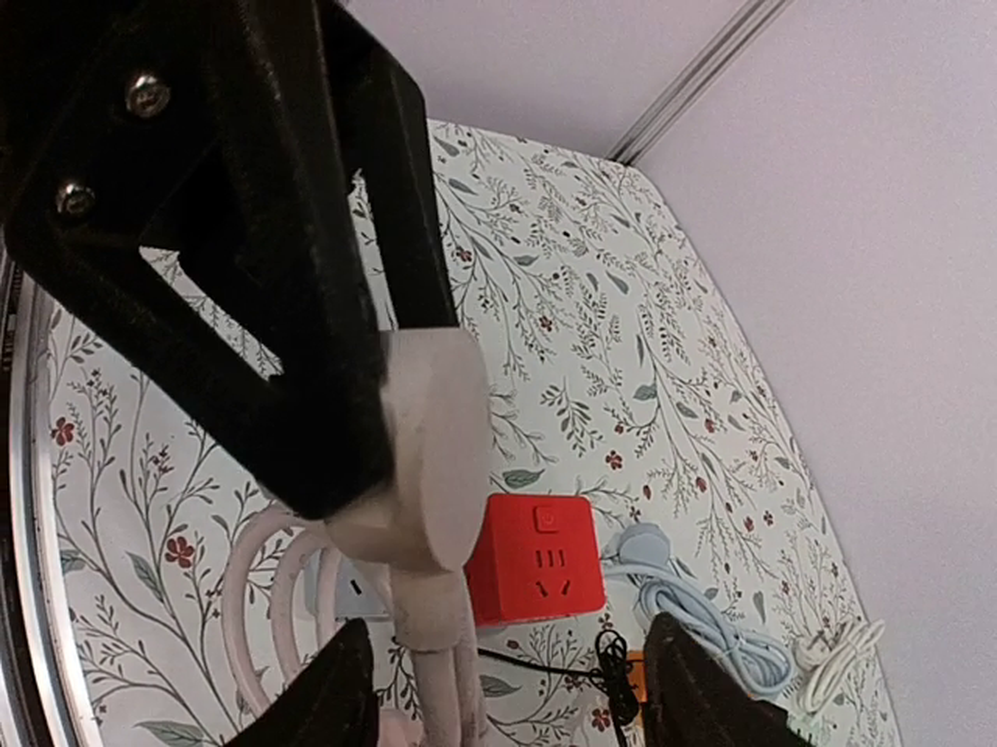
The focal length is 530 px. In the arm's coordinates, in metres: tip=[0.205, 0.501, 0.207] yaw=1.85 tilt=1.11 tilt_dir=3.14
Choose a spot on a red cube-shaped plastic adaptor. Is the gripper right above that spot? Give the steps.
Red cube-shaped plastic adaptor: pixel (535, 568)
Spot straight below the gripper: (321, 665)
Offset right in the image ≈ 0.076 m
Offset up in the image ≈ 0.046 m
Image right, in the arm's axes = (cos(yaw), sin(yaw)) = (cos(1.85), sin(1.85)) = (-0.276, 0.961)
Image up, in the arm's axes = (-sin(yaw), cos(yaw)) = (-0.961, -0.276)
Move = offset right × image right + offset up × image up = 0.076 × (-0.276, 0.961) + 0.046 × (-0.961, -0.276) = (-0.065, 0.060) m
Target = tip + move = (0.205, 0.501) + (-0.065, 0.060) = (0.140, 0.561) m
Length of the move = √((-0.065)² + 0.060²) = 0.088 m
Lined up (within 0.02 m)? 0.088 ≥ 0.02, so no
